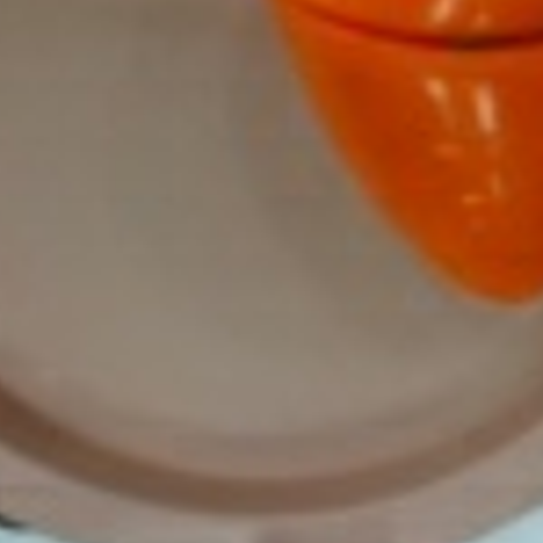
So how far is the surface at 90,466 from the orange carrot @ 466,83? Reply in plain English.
It's about 83mm.
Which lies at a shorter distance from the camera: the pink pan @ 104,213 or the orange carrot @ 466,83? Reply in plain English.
The orange carrot is closer.
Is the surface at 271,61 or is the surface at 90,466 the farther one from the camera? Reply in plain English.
The surface at 90,466 is more distant.
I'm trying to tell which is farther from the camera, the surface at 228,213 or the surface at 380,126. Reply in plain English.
The surface at 228,213 lies farther out.
